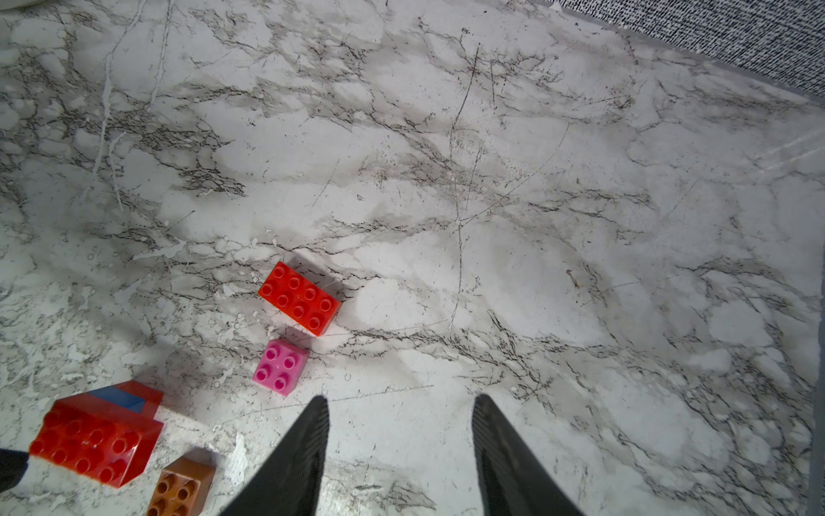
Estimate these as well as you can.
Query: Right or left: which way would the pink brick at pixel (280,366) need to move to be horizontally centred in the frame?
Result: right
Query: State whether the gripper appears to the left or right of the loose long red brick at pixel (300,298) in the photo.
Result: right
